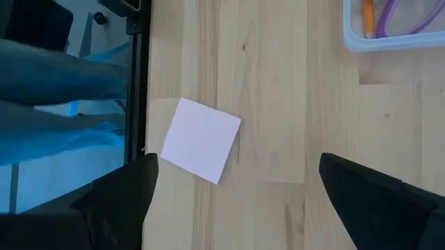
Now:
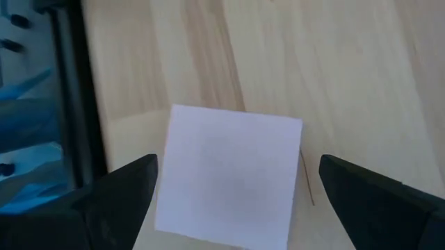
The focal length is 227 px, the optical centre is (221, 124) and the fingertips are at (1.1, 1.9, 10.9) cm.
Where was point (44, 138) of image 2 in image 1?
[121, 96]
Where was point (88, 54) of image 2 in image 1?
[148, 60]
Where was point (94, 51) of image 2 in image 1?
[150, 59]
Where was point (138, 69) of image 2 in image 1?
[169, 73]
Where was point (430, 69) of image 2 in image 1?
[315, 106]
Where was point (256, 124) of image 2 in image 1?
[218, 116]
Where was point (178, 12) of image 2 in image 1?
[195, 45]
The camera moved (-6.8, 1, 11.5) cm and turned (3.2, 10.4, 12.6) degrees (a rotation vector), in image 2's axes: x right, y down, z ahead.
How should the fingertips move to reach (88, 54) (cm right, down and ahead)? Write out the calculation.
In image 1: (148, 60)
Lens distortion: small
Without the rotation = (148, 60) rotated by (-3.2, -10.4, -12.6) degrees = (89, 92)
Shift in y = 92 - 54 = 38 px
Pixels from centre = 92 - 124 = -32 px
Depth = (focal length * move down - pixels from centre * move ahead) / shift = (227 * 1 - (-32) * 11.5) / 38 = (227 - (-368)) / 38 = 595 / 38 = 15.7 cm
Right of the camera = (x - centre x) * depth / focal length = (88 - 221) * 15.7 / 227 = -9.2 cm
Down from the camera = (y - centre y) * depth / focal length = (54 - 124) * 15.7 / 227 = -4.8 cm
From the fingertips = (right, down, depth) - fingertips = (-9.2, -4.8, 15.7) - (1.1, 1.9, 10.9) = (-10.3, -6.7, 4.8) cm
If I closed now, would that point be between the fingertips? no
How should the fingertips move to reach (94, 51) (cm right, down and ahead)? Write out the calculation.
In image 1: (150, 59)
Lens distortion: small
Without the rotation = (150, 59) rotated by (-3.2, -10.4, -12.6) degrees = (91, 90)
Shift in y = 90 - 51 = 39 px
Pixels from centre = 90 - 124 = -34 px
Depth = (focal length * move down - pixels from centre * move ahead) / shift = (227 * 1 - (-34) * 11.5) / 39 = (227 - (-391)) / 39 = 618 / 39 = 15.8 cm
Right of the camera = (x - centre x) * depth / focal length = (94 - 221) * 15.8 / 227 = -8.8 cm
Down from the camera = (y - centre y) * depth / focal length = (51 - 124) * 15.8 / 227 = -5.1 cm
From the fingertips = (right, down, depth) - fingertips = (-8.8, -5.1, 15.8) - (1.1, 1.9, 10.9) = (-9.9, -7.0, 4.9) cm
If I closed now, would that point be between the fingertips? no
